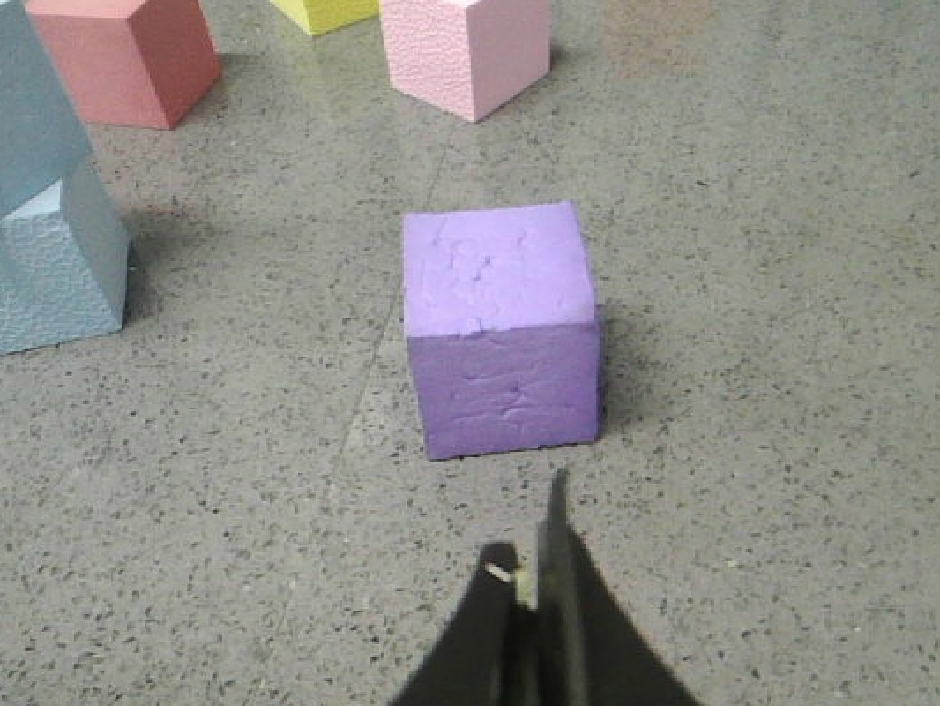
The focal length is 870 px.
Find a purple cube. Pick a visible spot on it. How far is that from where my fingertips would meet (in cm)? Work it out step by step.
Where the fingertips would meet: at (540, 606), depth ~ 11.7 cm
Purple cube: at (501, 322), depth ~ 25.6 cm
Ahead = object depth - fingertip depth = 25.6 - 11.7 = 13.9 cm
Right of the fingertips ~ -0.8 cm
Down from the fingertips ~ -4.5 cm
Total distance = sqrt(ahead**2 + right**2 + down**2) = sqrt(13.9**2 + (-0.8)**2 + (-4.5)**2) = 14.6 cm
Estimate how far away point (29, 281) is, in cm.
32.3
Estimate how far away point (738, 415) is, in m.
0.303
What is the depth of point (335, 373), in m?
0.327
